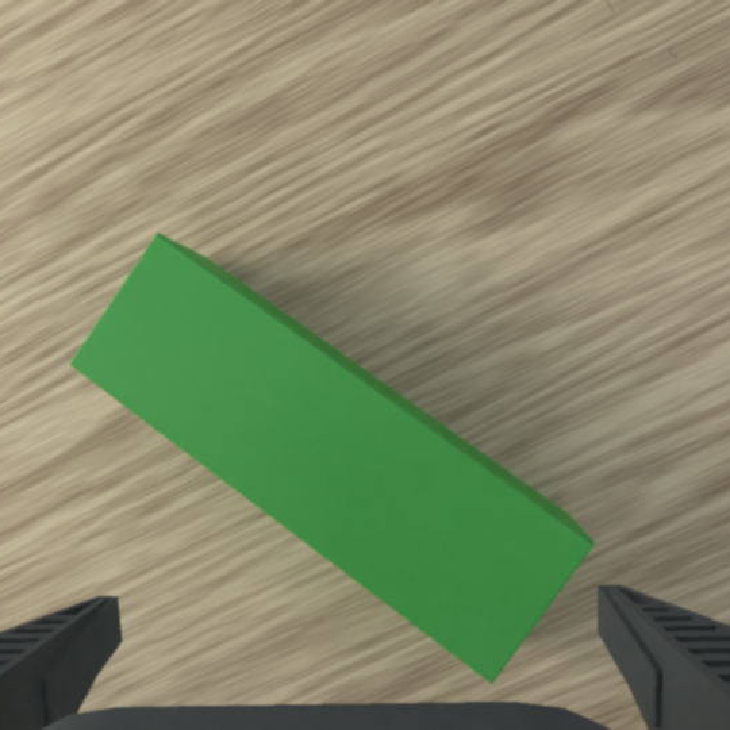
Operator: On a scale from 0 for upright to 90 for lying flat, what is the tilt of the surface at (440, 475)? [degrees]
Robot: 90°.
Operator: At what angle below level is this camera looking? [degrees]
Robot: 82°.
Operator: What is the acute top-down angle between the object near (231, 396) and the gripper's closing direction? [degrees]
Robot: 37°.
